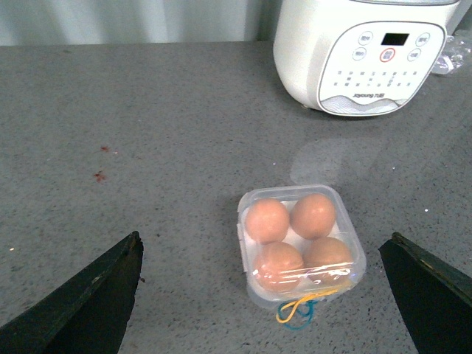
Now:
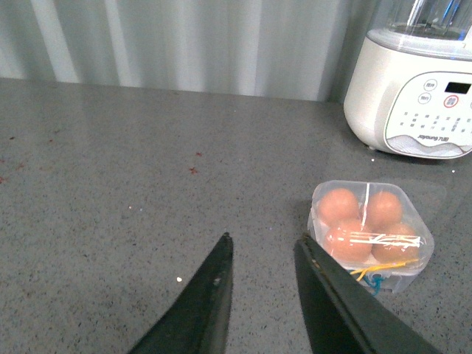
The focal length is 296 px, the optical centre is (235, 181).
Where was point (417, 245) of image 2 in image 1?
[349, 273]
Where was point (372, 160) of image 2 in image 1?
[307, 123]
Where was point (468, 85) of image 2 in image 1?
[406, 36]
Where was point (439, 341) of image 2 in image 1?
[370, 352]
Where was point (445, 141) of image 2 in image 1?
[381, 98]
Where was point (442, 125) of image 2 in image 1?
[377, 81]
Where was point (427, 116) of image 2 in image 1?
[362, 73]
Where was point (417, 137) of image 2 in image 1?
[353, 96]
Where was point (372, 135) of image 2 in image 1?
[305, 95]
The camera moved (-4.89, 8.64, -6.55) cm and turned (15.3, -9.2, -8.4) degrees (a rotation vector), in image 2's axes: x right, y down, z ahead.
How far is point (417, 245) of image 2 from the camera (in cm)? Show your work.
Same point in image 1: (349, 273)
Lens distortion: small
Without the rotation = (349, 273) rotated by (-15.3, 9.2, 8.4) degrees = (405, 408)
Disparity in y = 408 − 245 = 163 px
Pixels from centre = 408 − 181 = 227 px
Depth = (focal length × move down − pixels from centre × move ahead) ÷ disparity = (296 × 8.64 − 227 × (-6.55)) ÷ 163 = (2557.44 − (-1486.85)) ÷ 163 = 4044.29 ÷ 163 = 24.8 cm
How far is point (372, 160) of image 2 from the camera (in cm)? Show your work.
Same point in image 1: (307, 123)
Lens distortion: small
Without the rotation = (307, 123) rotated by (-15.3, 9.2, 8.4) degrees = (361, 217)
Disparity in y = 217 − 160 = 57 px
Pixels from centre = 217 − 181 = 36 px
Depth = (focal length × move down − pixels from centre × move ahead) ÷ disparity = (296 × 8.64 − 36 × (-6.55)) ÷ 57 = (2557.44 − (-235.8)) ÷ 57 = 2793.24 ÷ 57 = 49.0 cm
